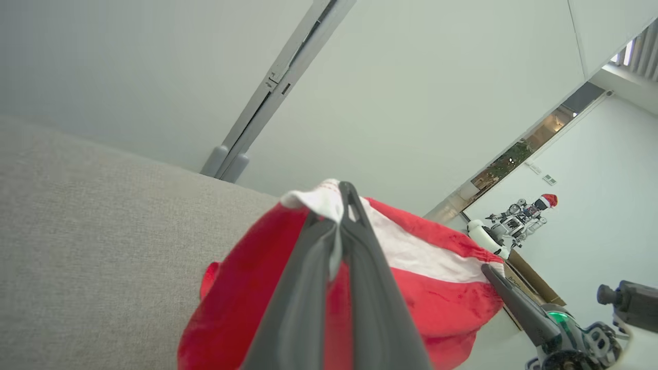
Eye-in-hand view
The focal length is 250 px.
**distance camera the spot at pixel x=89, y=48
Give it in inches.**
19.3 inches

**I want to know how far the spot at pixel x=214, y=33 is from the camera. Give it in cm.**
54.8 centimeters

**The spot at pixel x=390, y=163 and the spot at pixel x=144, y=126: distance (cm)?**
81.6 centimeters

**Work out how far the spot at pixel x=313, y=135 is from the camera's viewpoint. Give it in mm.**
817 millimeters

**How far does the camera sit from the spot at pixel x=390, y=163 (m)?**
1.007 meters

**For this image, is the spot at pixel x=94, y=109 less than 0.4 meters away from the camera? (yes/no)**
No

